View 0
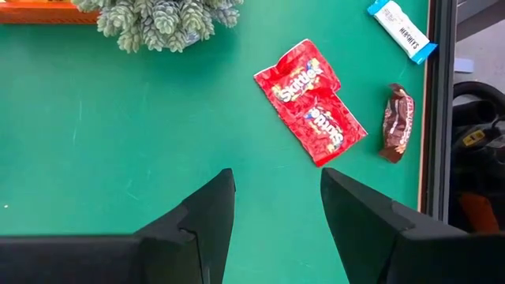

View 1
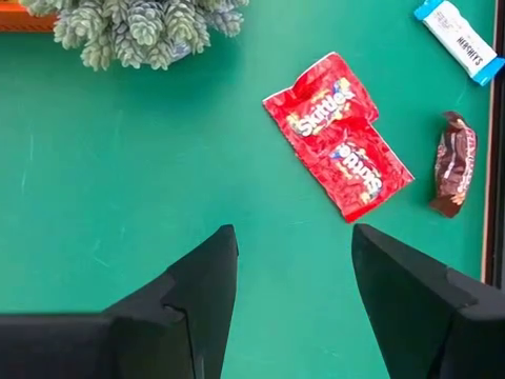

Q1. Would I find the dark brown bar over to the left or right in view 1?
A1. Right.

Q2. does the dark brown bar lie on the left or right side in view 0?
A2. Right.

